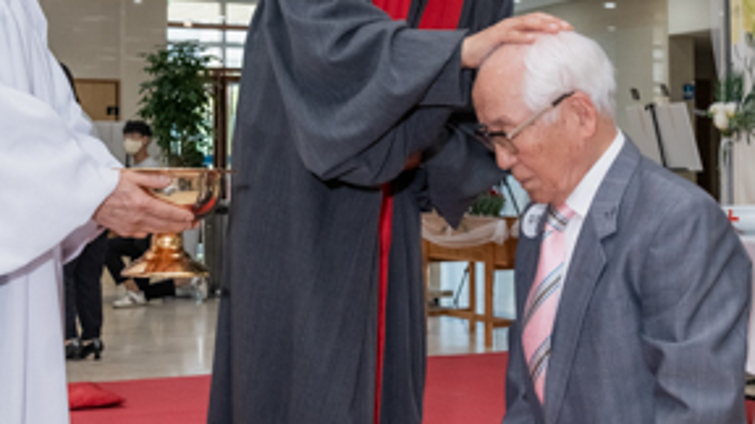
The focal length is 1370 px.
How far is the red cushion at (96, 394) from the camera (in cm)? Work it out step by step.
Endpoints: (68, 399), (123, 397)
Physical size ≈ 23.6 cm
Size in pixels = √((123 - 68)² + (399 - 397)²) = 55 px
Depth = focal length · physical size / size in pixels = 1370 · 23.6 / 55 = 587.9 cm
